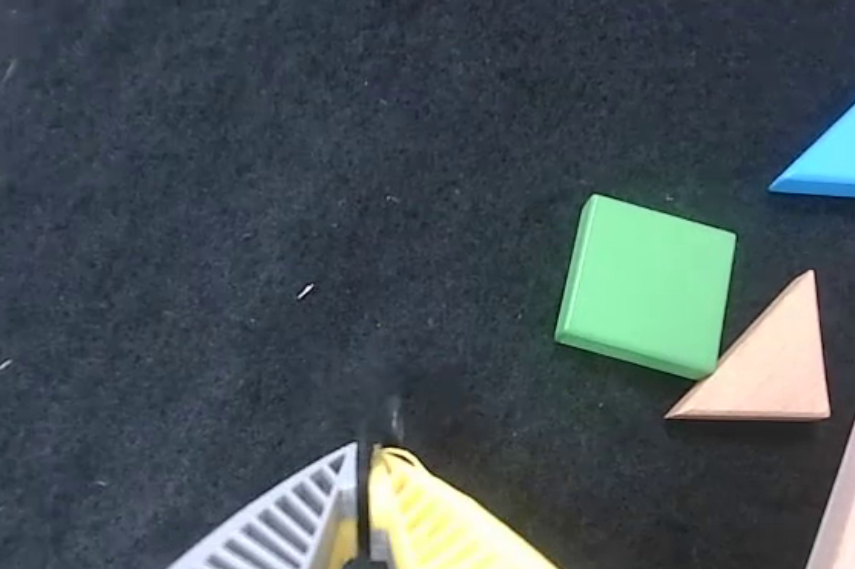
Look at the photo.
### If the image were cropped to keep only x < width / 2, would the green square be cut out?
yes

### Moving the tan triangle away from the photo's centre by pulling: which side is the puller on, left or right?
right

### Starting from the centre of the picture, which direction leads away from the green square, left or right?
left

